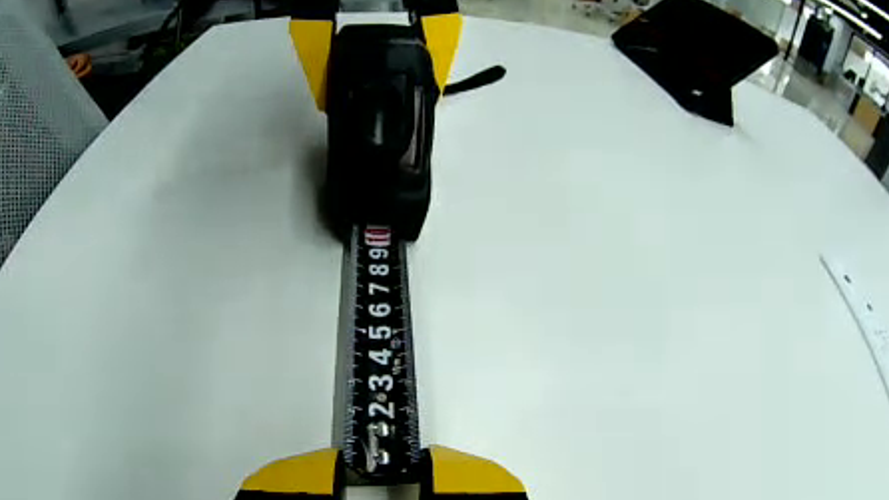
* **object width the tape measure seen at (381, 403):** 0.021 m.
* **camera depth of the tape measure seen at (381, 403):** 0.128 m.
